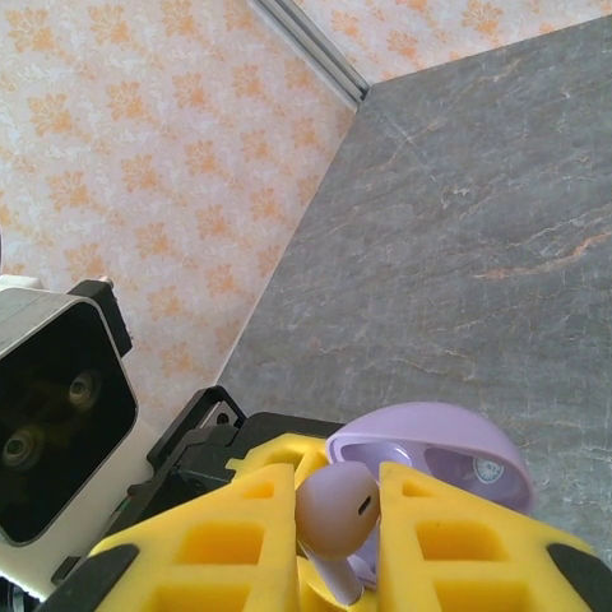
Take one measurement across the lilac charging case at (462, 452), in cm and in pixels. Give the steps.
Real span ≈ 4.1 cm
Endpoints: (346, 424), (527, 468)
Apparent span = sqrt((527 - 346)^2 + (468 - 424)^2) = 186 px
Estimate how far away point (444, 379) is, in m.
0.45
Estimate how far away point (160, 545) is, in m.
0.06
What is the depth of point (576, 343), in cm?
38.0
